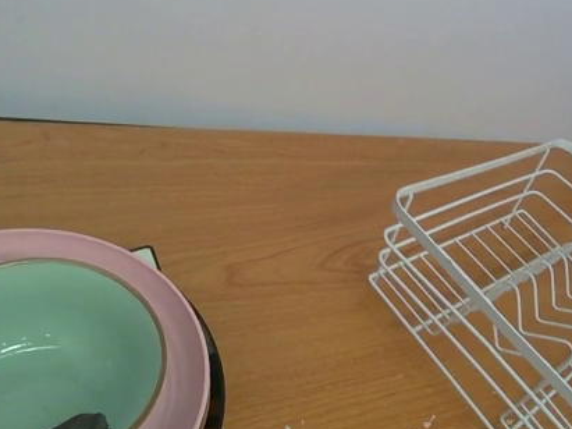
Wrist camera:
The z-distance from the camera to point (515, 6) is 62.2 centimeters.
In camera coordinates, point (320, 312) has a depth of 46.5 centimeters.
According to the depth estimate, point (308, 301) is 47.0 centimeters from the camera.
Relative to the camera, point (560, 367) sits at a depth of 49.7 centimeters.
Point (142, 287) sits 36.8 centimeters from the camera.
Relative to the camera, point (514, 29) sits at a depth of 64.6 centimeters.
